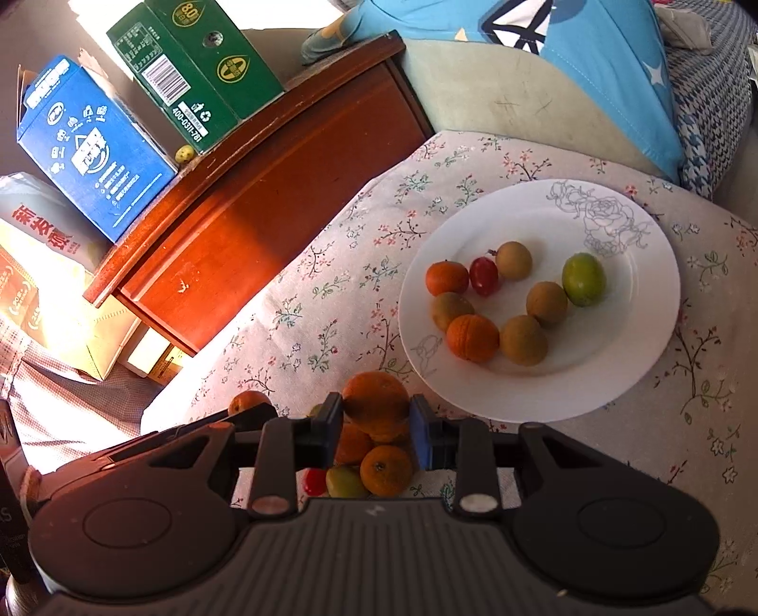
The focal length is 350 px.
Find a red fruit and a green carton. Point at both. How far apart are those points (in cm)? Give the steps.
Red fruit: pixel (484, 276), depth ~ 23.4 cm
Green carton: pixel (199, 71), depth ~ 25.6 cm
Difference in the image plane ~ 33.1 cm
Depth difference = 25.6 - 23.4 = 2.2 cm
Distance = sqrt(difference in the image plane**2 + depth difference**2) = sqrt(33.1**2 + 2.2**2) = 33.2 cm
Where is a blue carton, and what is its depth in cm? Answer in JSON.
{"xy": [95, 152], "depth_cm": 31.1}
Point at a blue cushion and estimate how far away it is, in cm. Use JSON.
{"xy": [592, 62], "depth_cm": 17.5}
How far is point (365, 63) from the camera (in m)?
0.333
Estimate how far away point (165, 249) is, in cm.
35.0
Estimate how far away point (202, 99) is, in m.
0.275
